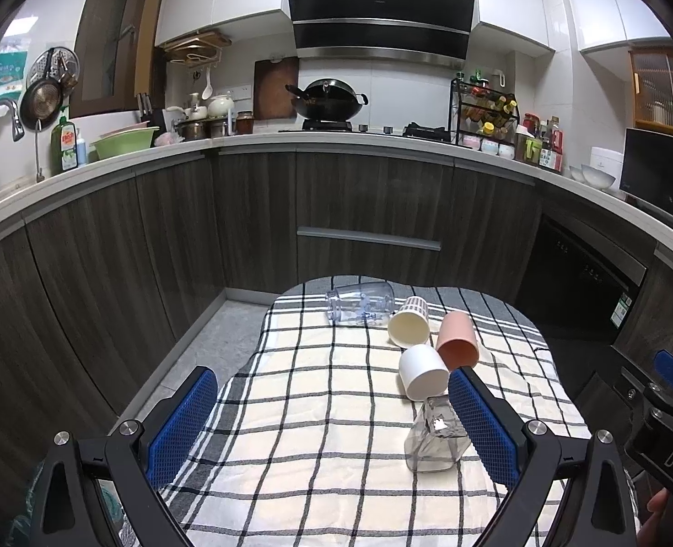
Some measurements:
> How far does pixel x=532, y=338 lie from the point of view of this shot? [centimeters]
Looks like 49.7 centimeters.
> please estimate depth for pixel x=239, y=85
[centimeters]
About 136.4 centimeters from the camera.
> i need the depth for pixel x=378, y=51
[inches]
Around 44.2 inches.
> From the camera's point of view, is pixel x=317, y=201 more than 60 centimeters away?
Yes
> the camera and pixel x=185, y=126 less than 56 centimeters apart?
No
